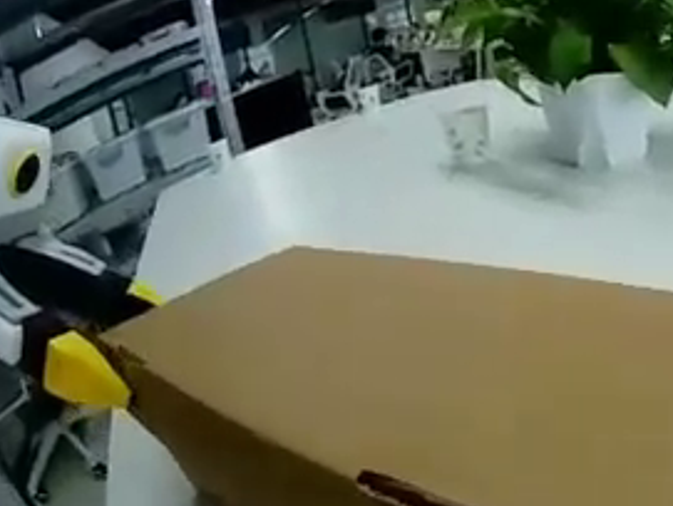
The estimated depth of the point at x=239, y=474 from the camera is 0.163 m.
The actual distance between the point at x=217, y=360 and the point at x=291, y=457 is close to 0.068 m.
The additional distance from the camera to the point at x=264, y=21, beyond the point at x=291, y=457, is 6.174 m.
